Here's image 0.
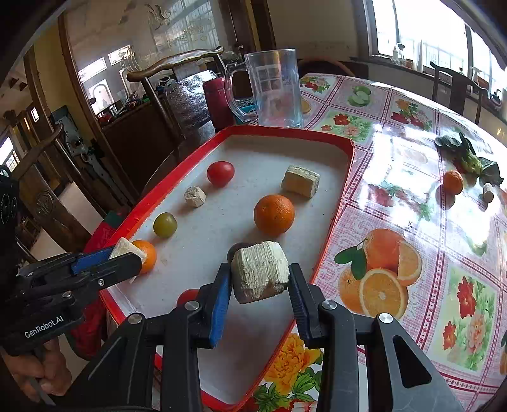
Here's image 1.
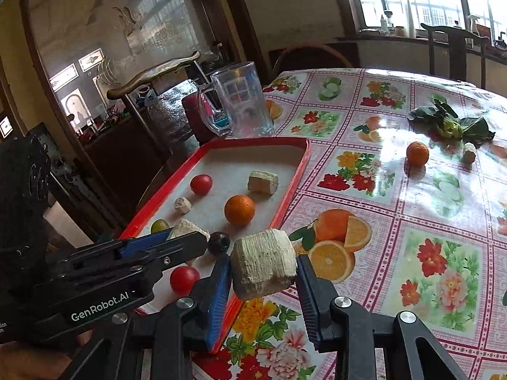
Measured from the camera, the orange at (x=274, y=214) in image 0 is 6.3 inches away.
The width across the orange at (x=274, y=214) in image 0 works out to 1.4 inches.
